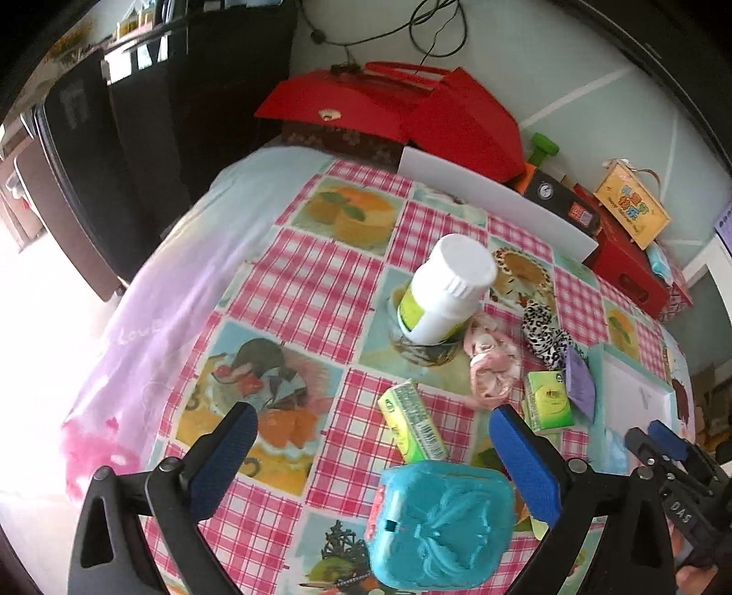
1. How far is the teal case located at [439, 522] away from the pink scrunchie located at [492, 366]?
150 millimetres
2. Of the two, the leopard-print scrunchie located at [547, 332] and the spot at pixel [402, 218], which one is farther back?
The spot at pixel [402, 218]
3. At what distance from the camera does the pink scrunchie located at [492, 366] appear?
231 millimetres
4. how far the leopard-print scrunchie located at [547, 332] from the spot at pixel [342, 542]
270 millimetres
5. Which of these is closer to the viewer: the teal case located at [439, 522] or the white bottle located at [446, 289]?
The teal case
